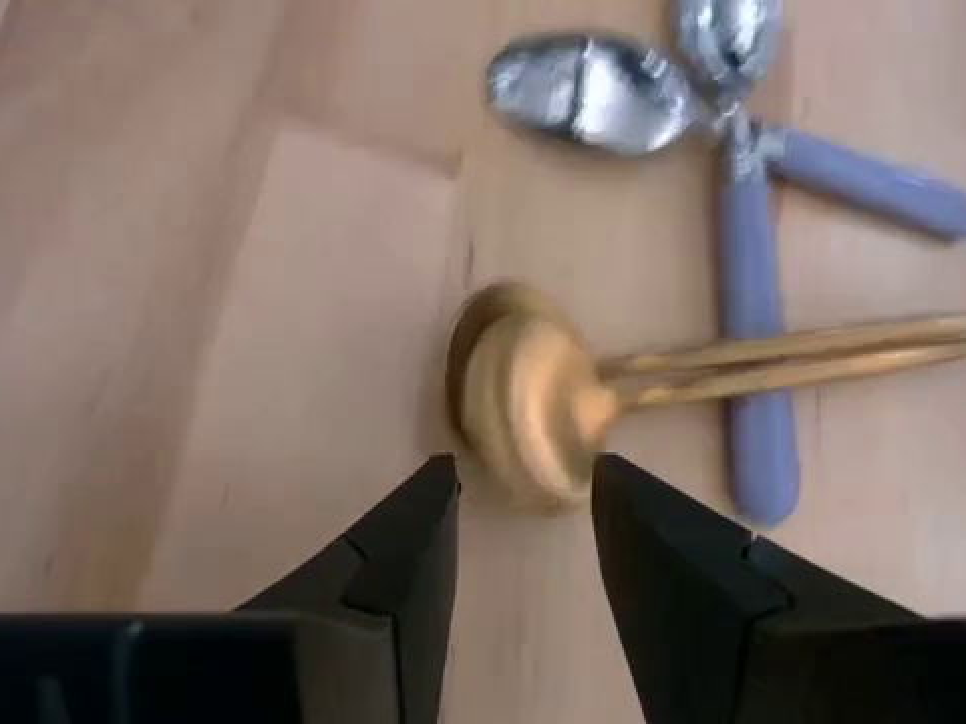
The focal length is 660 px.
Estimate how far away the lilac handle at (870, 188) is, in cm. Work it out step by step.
Physical size ≈ 1.5 cm
Edges: (863, 207), (881, 160)
Size in the image = √((881 - 863)² + (207 - 160)²) = 50 px
Depth = focal length × physical size / size in the image = 660 × 1.5 / 50 = 19.8 cm
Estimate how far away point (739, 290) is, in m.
0.162
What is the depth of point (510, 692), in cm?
12.5
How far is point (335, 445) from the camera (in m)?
0.124
